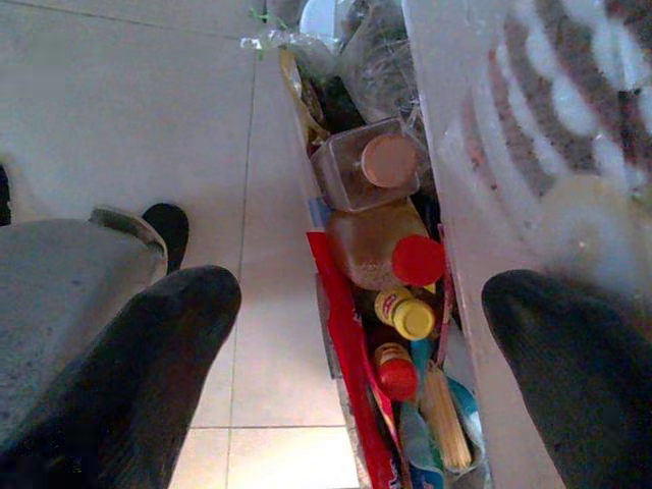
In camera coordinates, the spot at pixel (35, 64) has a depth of 0.54m.
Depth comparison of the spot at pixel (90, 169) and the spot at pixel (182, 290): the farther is the spot at pixel (90, 169).
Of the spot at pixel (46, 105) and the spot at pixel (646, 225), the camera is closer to the spot at pixel (646, 225).
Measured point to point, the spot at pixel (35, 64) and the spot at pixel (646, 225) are 0.69m apart.
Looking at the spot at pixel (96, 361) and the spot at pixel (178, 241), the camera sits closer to the spot at pixel (96, 361).
